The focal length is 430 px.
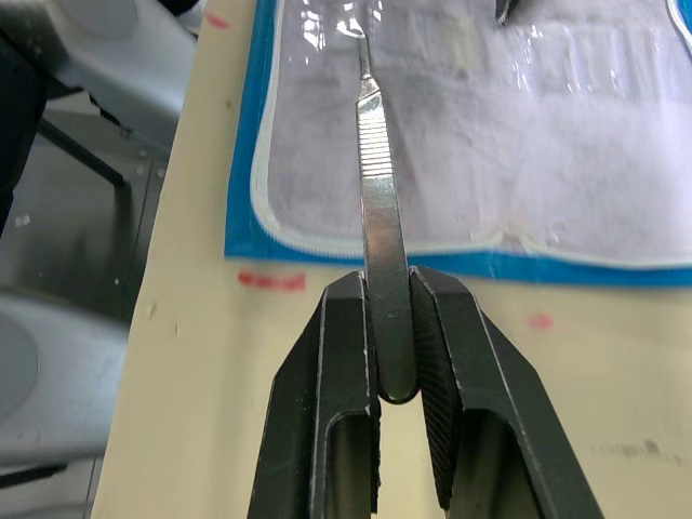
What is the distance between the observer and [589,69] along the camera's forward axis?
17.9 centimetres

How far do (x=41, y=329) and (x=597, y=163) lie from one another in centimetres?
30.6

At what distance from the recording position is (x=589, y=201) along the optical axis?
0.16m

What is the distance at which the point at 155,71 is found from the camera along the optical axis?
12.12 inches

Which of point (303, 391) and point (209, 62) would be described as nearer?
point (303, 391)

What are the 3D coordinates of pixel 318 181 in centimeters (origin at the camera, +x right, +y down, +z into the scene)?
(-0.9, -2.6, 14.6)

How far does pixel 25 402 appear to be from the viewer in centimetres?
23.7

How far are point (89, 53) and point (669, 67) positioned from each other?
1.100 feet

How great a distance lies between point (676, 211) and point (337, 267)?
139 mm

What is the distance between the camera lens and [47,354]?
0.25 metres

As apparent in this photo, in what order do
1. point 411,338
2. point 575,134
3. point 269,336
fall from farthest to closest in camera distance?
point 575,134 → point 269,336 → point 411,338

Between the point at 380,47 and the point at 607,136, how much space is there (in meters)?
0.10

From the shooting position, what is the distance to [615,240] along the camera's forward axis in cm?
15.9

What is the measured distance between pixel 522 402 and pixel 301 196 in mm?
103

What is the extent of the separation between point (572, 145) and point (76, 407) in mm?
296

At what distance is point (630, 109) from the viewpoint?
0.18 metres

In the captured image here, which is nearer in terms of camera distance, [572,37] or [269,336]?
[269,336]

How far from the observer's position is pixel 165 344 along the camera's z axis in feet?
0.47

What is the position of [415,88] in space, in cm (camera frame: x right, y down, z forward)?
(2.7, -6.4, 16.0)

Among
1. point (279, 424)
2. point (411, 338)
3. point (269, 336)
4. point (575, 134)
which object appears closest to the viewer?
point (279, 424)

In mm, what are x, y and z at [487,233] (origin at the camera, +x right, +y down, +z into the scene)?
(51, -8, 151)

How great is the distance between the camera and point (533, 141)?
0.539 feet

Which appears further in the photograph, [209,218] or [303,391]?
[209,218]
